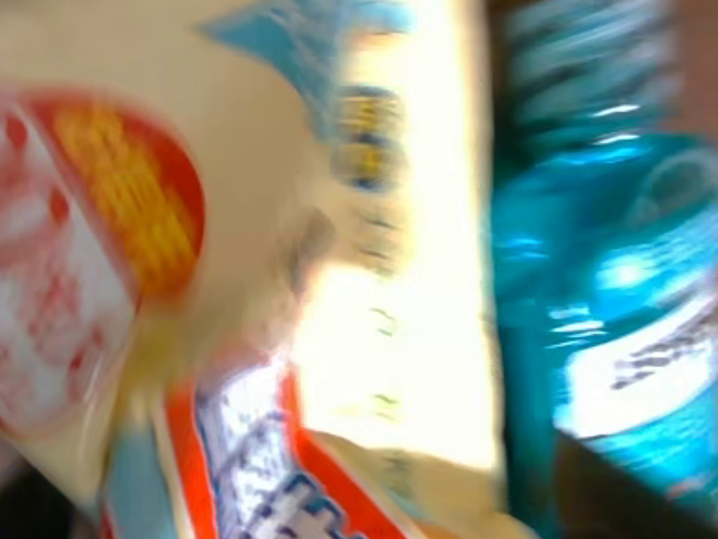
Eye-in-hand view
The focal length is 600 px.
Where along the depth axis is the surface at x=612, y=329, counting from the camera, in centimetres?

roughly 15 cm

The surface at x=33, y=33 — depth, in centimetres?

roughly 10 cm

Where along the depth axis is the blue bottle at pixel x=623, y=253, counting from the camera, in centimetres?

roughly 15 cm

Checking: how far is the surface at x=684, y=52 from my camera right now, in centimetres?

roughly 21 cm

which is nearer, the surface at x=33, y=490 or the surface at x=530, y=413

the surface at x=33, y=490

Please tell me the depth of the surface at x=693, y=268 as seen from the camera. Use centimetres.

roughly 16 cm

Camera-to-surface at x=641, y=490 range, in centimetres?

roughly 7 cm

